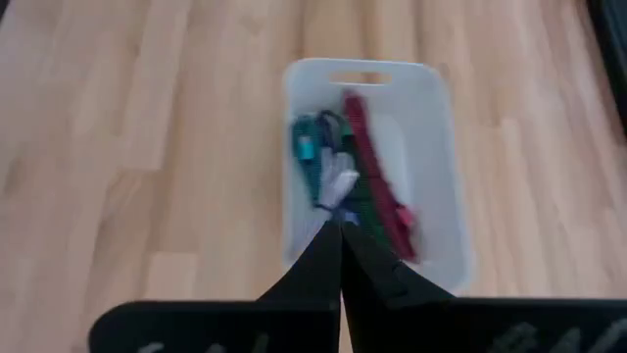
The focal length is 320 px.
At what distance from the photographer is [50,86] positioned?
33.2 centimetres

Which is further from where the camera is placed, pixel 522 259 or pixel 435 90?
pixel 522 259

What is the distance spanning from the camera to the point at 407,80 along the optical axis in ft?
0.989

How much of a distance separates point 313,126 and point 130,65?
216mm

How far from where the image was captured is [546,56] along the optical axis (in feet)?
1.327

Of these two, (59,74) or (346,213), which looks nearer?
(346,213)

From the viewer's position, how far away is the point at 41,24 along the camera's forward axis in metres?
0.354

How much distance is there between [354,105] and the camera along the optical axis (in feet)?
1.046

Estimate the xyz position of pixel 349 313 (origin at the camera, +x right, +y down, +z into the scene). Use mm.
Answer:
(10, 36, 86)

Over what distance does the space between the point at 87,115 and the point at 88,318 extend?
199 mm

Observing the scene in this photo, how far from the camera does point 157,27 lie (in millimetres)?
366

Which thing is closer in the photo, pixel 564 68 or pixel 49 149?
pixel 49 149

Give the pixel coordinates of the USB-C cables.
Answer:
(342, 176)

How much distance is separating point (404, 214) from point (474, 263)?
92 mm

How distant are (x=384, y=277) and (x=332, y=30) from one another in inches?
14.92

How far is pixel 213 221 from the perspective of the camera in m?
0.305

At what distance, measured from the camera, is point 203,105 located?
0.341m

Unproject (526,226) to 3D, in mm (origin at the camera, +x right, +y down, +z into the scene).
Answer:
(227, 49, 332)
